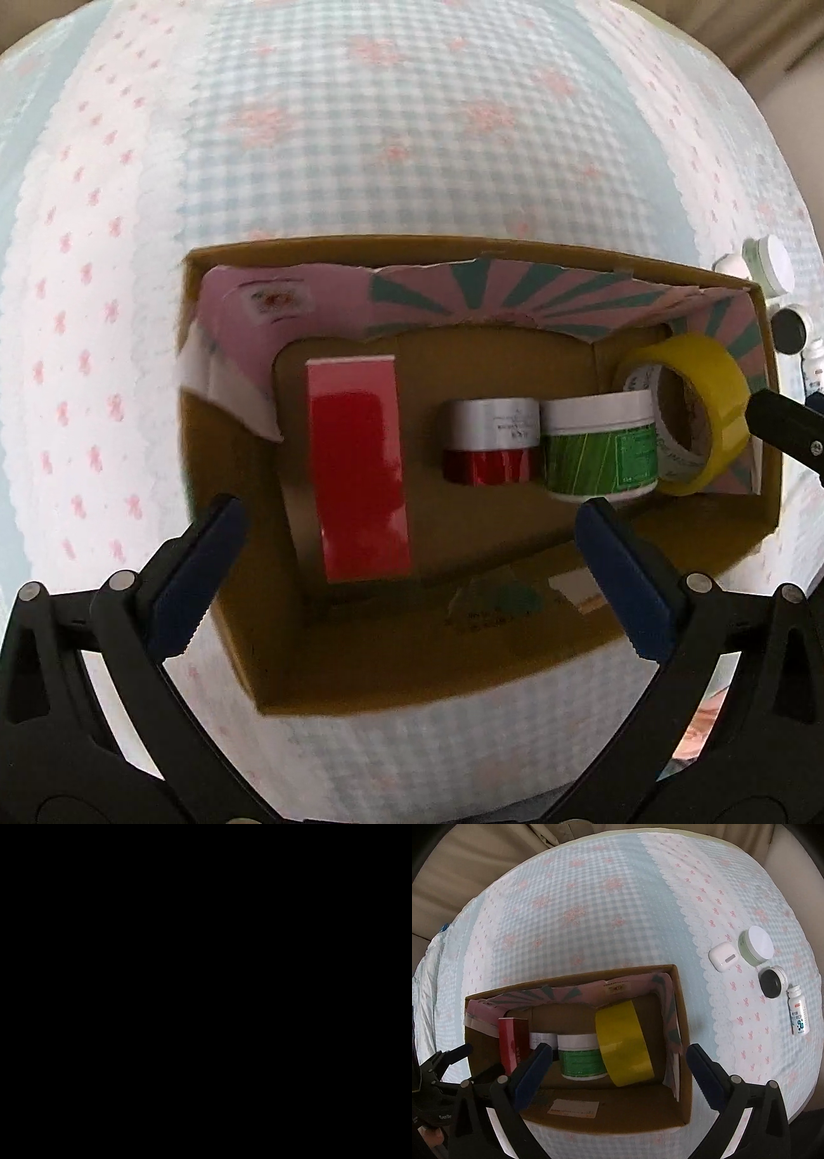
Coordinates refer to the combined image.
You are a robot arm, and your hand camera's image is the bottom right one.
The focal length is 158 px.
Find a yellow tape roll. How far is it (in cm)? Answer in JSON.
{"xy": [623, 1043], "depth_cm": 13.7}
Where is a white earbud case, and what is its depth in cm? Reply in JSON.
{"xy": [723, 957], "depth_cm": 20.3}
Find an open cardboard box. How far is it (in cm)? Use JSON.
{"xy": [682, 1004], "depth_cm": 13.0}
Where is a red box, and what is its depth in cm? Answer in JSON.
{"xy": [511, 1043], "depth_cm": 19.9}
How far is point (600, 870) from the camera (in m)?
0.27
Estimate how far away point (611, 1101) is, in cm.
17.2
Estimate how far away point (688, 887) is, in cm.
23.6
